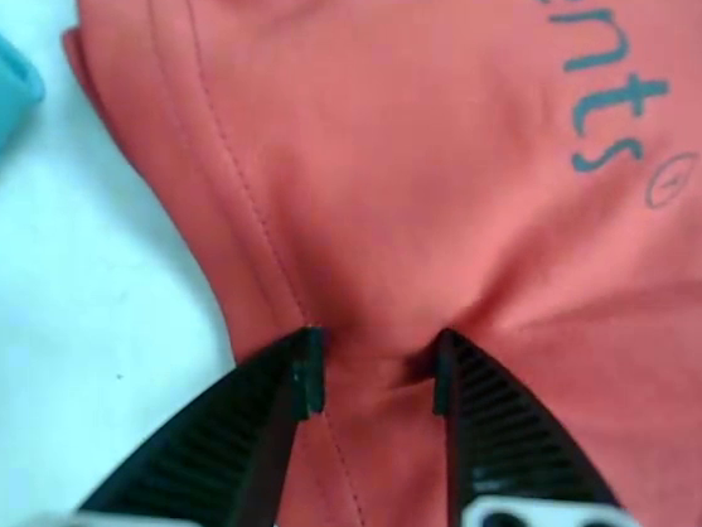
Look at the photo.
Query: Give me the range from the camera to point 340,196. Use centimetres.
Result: Maybe 12.4 centimetres.
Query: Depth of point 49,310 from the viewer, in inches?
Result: 5.3 inches, roughly.
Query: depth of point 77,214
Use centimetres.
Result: Depth: 12.9 centimetres.
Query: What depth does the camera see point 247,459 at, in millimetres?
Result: About 89 millimetres.
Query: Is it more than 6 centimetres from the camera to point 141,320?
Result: yes
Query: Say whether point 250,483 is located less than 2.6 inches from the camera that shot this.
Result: no
